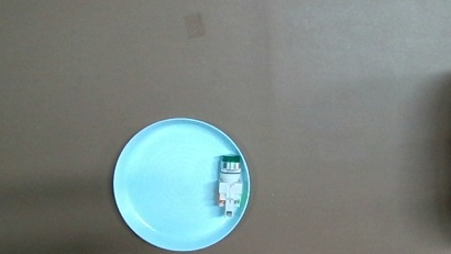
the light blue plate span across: 185 mm
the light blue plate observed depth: 589 mm
